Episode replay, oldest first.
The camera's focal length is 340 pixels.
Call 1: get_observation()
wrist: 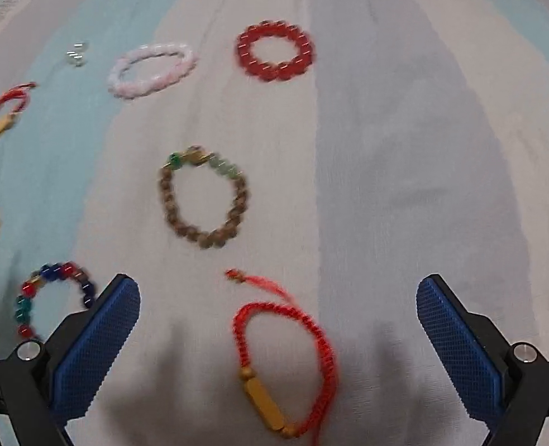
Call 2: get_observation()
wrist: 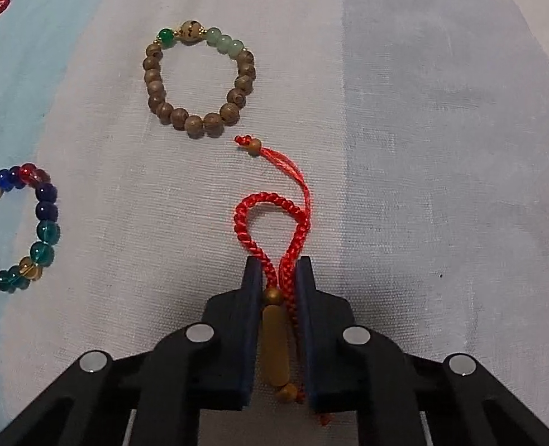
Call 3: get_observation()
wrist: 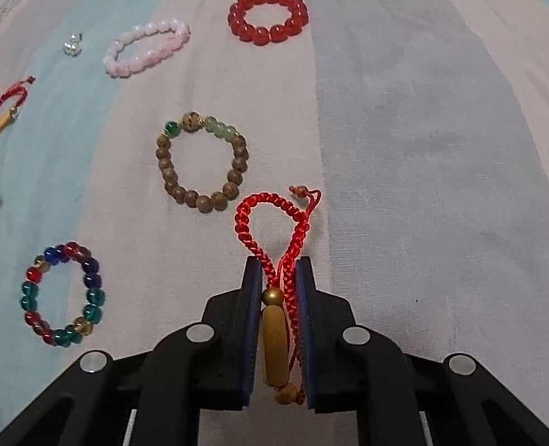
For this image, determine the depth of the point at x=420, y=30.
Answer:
About 8.9 in.
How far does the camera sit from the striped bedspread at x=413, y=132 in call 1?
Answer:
About 9.0 in.
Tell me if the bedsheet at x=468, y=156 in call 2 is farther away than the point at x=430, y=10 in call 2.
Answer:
No.
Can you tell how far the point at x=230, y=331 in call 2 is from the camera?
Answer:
About 3.2 in.
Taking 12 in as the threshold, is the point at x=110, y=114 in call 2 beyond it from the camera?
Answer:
No.
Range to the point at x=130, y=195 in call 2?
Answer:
About 5.3 in.
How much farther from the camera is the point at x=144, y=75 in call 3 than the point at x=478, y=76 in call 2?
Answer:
3.0 in.
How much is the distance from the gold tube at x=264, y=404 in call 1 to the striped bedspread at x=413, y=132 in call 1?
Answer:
About 7.9 in.
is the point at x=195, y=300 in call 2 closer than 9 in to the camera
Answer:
Yes.
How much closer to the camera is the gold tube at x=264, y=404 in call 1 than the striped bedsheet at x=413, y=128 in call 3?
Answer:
1.5 in.
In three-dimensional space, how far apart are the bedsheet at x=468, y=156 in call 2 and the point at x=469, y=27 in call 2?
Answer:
About 3.9 in.
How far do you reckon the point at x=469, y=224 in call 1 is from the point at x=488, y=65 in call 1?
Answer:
About 7.7 in.
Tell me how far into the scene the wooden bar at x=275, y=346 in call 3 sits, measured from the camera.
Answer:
About 4.4 in.
